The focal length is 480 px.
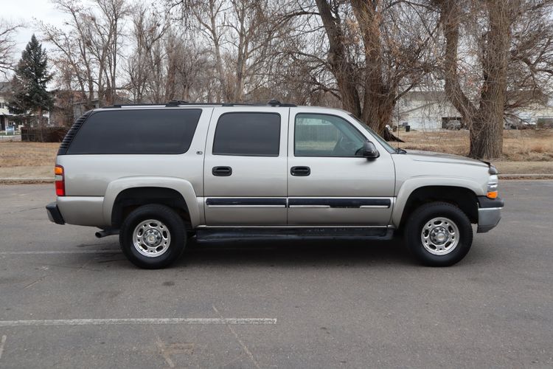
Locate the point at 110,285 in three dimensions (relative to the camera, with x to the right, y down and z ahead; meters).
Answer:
(-1.83, 1.12, 5.31)

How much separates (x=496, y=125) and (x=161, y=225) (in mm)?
17047

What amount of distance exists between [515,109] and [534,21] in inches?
224

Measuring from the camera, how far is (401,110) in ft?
61.8

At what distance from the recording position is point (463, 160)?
5918mm

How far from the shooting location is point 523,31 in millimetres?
17422

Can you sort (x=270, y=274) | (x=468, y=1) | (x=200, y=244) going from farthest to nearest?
(x=468, y=1)
(x=200, y=244)
(x=270, y=274)

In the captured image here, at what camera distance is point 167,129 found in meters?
5.87

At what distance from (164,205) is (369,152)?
8.34 feet

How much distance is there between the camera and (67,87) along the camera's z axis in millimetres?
45125

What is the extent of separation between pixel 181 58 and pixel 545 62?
2660 cm

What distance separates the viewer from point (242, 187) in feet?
18.6

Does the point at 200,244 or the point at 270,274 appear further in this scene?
the point at 200,244

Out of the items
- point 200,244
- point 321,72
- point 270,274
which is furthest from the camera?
point 321,72

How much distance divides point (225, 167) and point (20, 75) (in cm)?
4792

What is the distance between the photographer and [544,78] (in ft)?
65.0

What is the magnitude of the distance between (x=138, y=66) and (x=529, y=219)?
36.7m

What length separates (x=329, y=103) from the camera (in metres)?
19.5

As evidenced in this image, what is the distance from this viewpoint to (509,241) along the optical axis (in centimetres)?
708

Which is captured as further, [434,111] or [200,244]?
[434,111]

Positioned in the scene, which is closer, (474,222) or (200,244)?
(474,222)

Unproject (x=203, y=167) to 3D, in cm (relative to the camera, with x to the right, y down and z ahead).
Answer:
(-86, -20, 569)

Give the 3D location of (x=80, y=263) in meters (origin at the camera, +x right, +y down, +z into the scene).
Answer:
(-2.53, 1.02, 6.21)
